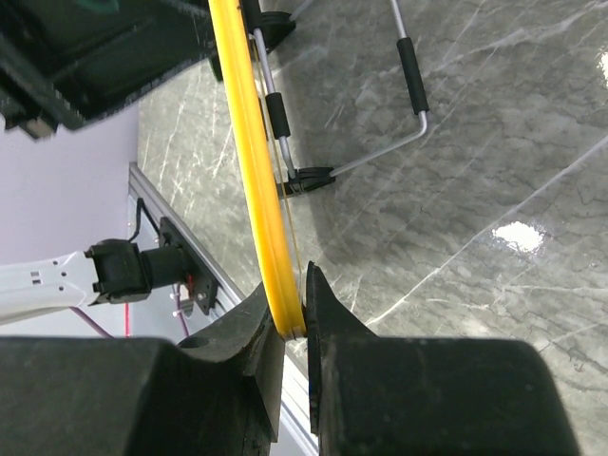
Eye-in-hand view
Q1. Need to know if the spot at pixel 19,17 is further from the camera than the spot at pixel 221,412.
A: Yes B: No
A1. A: Yes

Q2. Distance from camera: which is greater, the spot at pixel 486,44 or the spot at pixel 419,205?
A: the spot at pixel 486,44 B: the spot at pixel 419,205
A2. B: the spot at pixel 419,205

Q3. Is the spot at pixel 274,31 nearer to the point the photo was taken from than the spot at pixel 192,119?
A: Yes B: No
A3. A: Yes

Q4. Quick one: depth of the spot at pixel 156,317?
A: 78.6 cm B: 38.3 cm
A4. A: 78.6 cm

